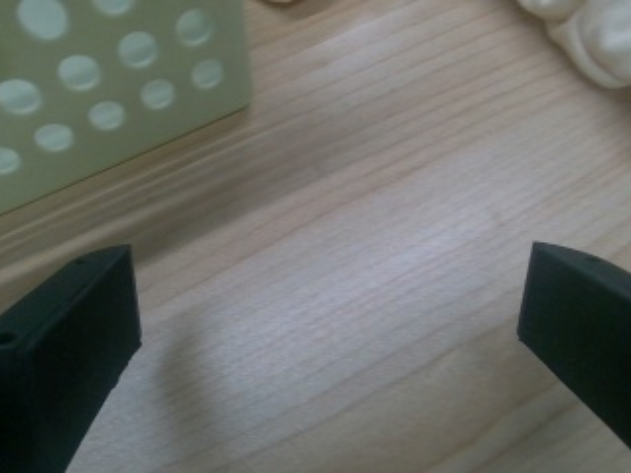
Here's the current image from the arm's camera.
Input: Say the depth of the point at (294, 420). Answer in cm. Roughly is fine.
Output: About 10 cm from the camera.
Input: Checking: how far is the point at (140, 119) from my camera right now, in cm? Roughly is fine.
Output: 12 cm.
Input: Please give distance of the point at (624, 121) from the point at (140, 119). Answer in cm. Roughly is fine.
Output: Approximately 15 cm.
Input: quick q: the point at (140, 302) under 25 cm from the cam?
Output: Yes.
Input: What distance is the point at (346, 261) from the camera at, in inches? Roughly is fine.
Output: I'd say 5 in.
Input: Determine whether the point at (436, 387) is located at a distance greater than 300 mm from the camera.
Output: No.
